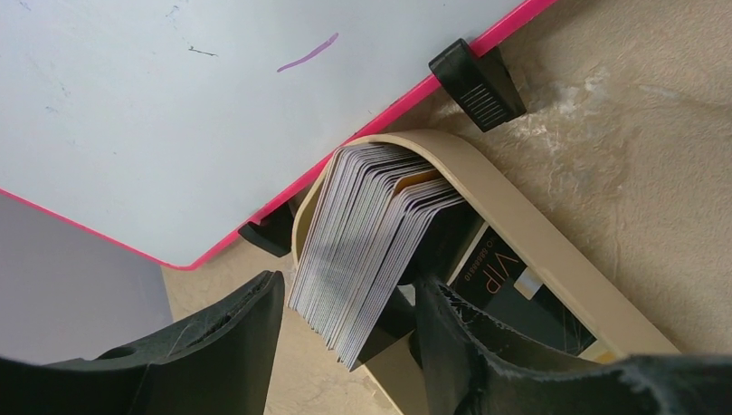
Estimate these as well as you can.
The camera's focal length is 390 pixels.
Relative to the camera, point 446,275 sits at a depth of 6.7 inches.
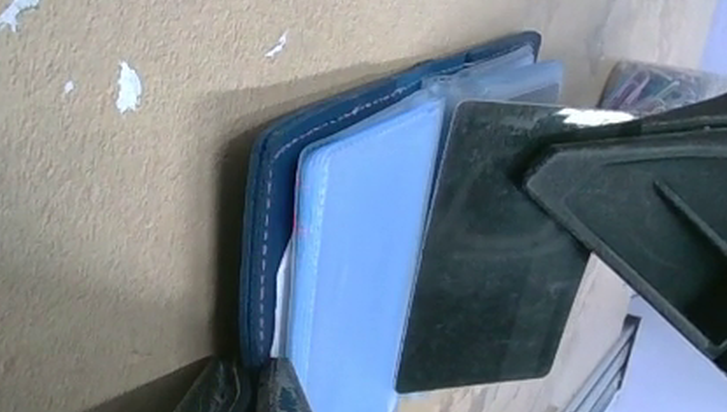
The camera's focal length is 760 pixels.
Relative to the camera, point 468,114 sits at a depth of 7.4 inches.
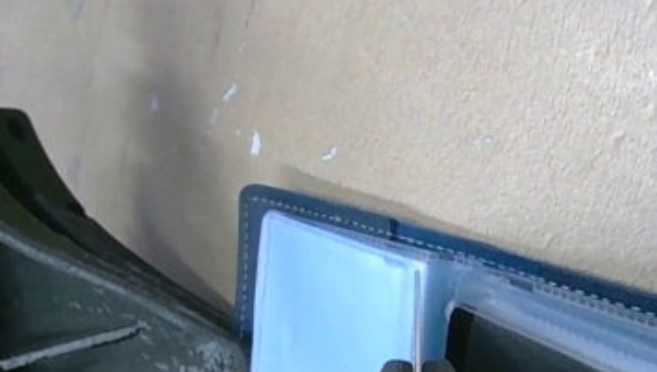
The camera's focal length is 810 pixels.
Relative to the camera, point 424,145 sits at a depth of 7.3 inches.
